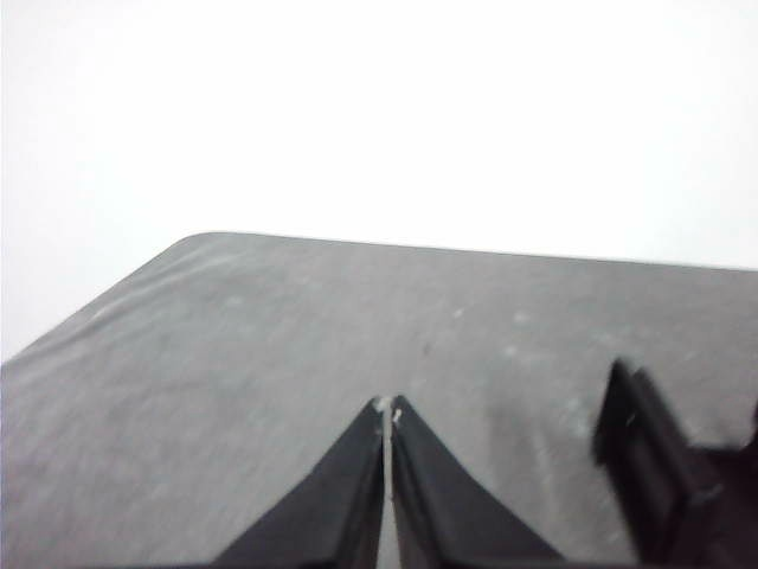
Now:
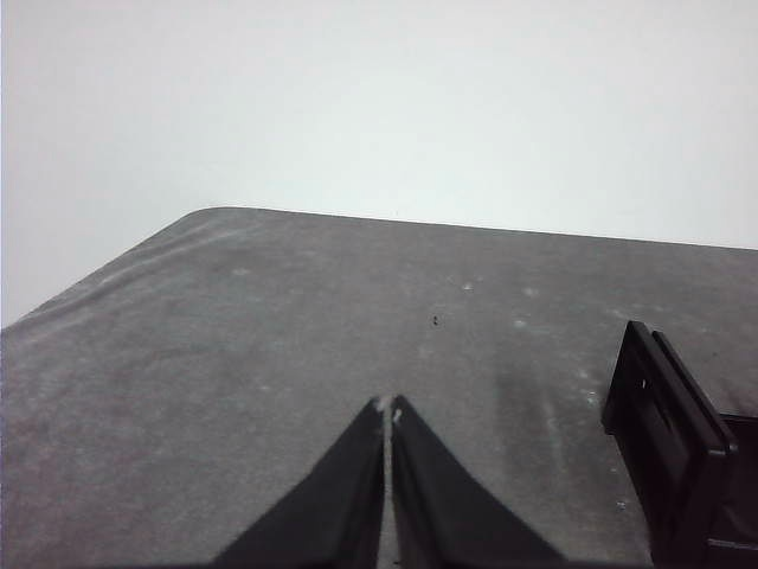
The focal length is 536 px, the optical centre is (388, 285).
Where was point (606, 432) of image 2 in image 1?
[597, 463]
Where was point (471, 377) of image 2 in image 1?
[464, 408]
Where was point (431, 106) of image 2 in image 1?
[421, 133]
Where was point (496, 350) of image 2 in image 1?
[488, 379]
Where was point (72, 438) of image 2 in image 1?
[70, 479]
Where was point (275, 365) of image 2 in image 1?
[270, 399]
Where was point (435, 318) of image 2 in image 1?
[426, 346]
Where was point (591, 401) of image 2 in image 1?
[582, 430]
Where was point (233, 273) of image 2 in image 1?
[227, 302]
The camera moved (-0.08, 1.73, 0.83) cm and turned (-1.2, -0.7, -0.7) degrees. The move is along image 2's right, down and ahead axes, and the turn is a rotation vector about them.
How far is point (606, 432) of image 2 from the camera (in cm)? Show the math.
Match in image 1: (597, 463)
Lens distortion: small
Without the rotation = (597, 463) rotated by (1.2, 0.7, 0.7) degrees = (601, 454)
Disparity in y = 454 - 432 = 22 px
Pixels from centre = 454 - 285 = 169 px
Depth = (focal length × move down - pixels from centre × move ahead) / disparity = (536 × 1.73 - 169 × 0.83) / 22 = (927.28 - 140.27) / 22 = 787.01 / 22 = 35.8 cm
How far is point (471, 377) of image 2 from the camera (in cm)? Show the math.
Match in image 1: (464, 408)
Lens distortion: small
Without the rotation = (464, 408) rotated by (1.2, 0.7, 0.7) degrees = (469, 397)
Disparity in y = 397 - 377 = 20 px
Pixels from centre = 397 - 285 = 112 px
Depth = (focal length × move down - pixels from centre × move ahead) / disparity = (536 × 1.73 - 112 × 0.83) / 20 = (927.28 - 92.96) / 20 = 834.32 / 20 = 41.7 cm
